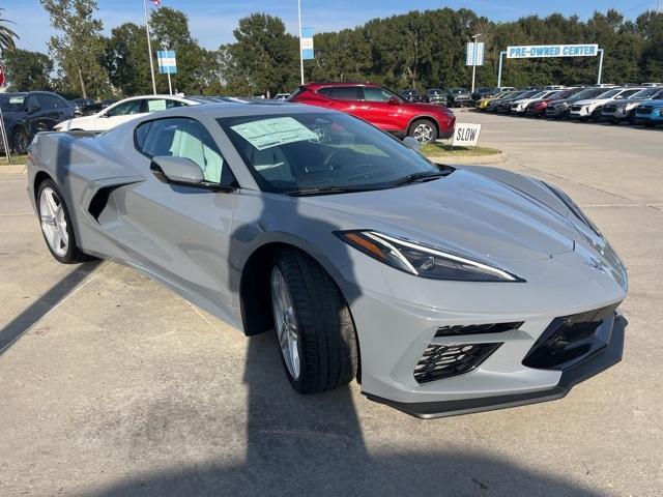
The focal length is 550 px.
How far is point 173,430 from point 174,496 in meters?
0.44

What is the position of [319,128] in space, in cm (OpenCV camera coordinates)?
(-8, -78, 354)

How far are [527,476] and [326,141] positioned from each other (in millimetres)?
2191

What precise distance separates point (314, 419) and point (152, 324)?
1538 millimetres

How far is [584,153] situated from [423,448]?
12.8m

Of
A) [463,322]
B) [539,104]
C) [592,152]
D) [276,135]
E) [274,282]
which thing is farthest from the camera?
[539,104]

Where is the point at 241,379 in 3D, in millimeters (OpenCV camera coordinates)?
(-479, 701, 2916)

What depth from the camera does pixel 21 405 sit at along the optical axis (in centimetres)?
270

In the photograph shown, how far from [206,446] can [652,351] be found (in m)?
2.54

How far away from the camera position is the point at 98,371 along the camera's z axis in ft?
9.90

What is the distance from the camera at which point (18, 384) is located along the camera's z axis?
288 centimetres

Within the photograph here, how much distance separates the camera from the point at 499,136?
1972 cm

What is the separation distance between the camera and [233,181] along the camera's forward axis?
9.76 ft

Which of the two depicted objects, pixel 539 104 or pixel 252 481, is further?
pixel 539 104

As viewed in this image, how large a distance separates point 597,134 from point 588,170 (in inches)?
414

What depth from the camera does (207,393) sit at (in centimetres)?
279

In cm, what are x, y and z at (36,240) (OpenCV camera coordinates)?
(-306, -8, 565)

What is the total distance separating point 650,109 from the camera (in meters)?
20.9

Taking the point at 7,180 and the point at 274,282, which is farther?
the point at 7,180

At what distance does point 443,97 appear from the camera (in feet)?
169

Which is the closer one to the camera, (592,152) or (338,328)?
(338,328)

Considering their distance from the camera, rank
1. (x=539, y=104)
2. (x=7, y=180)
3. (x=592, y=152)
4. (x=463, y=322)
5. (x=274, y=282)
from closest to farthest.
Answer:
1. (x=463, y=322)
2. (x=274, y=282)
3. (x=7, y=180)
4. (x=592, y=152)
5. (x=539, y=104)

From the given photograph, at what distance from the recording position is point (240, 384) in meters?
2.87
